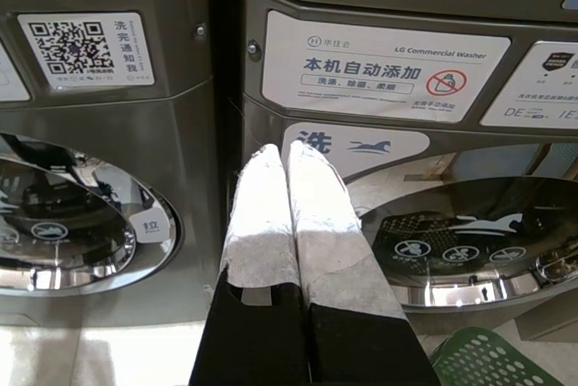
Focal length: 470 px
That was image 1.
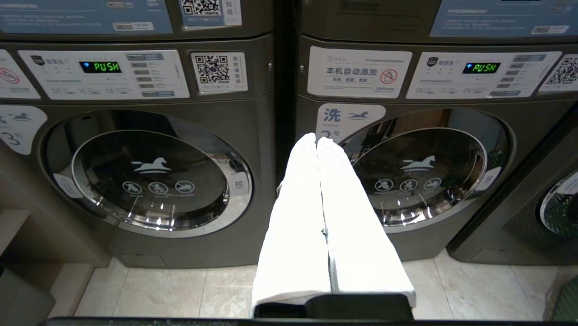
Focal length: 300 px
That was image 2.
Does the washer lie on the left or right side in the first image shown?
right
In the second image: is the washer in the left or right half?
right
